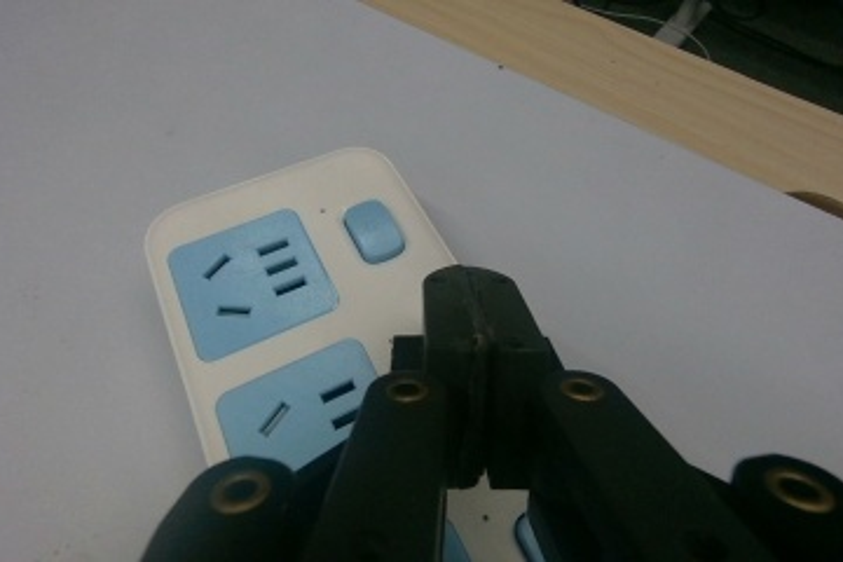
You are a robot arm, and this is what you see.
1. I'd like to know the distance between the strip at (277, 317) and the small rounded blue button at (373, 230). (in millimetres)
32 mm
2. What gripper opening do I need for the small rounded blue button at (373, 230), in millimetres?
13 mm
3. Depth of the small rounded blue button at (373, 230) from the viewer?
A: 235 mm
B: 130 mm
B
